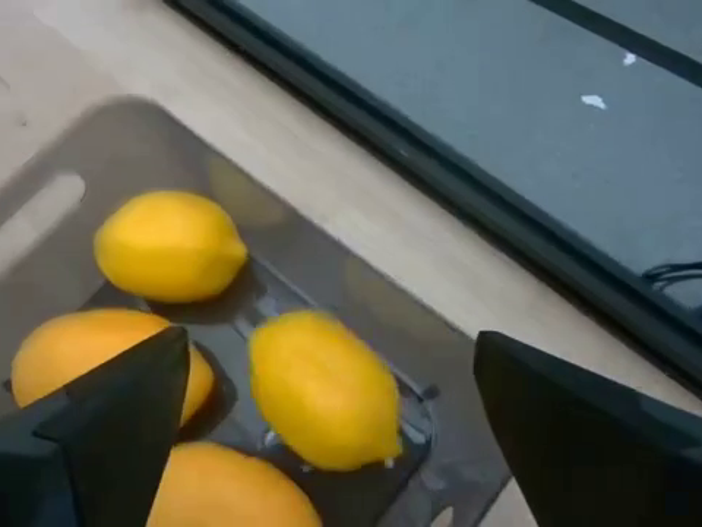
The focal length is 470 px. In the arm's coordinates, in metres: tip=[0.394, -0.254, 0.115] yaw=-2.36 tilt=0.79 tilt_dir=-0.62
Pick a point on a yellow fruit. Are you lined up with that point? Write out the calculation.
Yellow fruit: at (325, 388)
Going straight down, the gripper lands at: (352, 393)
Gap right in the picture ≈ -0.011 m
Gap up in the picture ≈ 0.002 m
Picture right, in the arm's axes = (cos(yaw), sin(yaw)) = (cos(-2.36), sin(-2.36)) = (-0.710, -0.704)
Picture up, in the arm's axes = (-sin(yaw), cos(yaw)) = (0.704, -0.710)
Move = gap right * picture right + gap up * picture up = -0.011 * (-0.710, -0.704) + 0.002 * (0.704, -0.710) = (0.009, 0.006) m
Target = tip + move = (0.394, -0.254) + (0.009, 0.006) = (0.403, -0.248) m
Length of the move = sqrt(0.009^2 + 0.006^2) = 0.011 m
Lined up (within 0.02 m)? 0.011 < 0.02, so yes
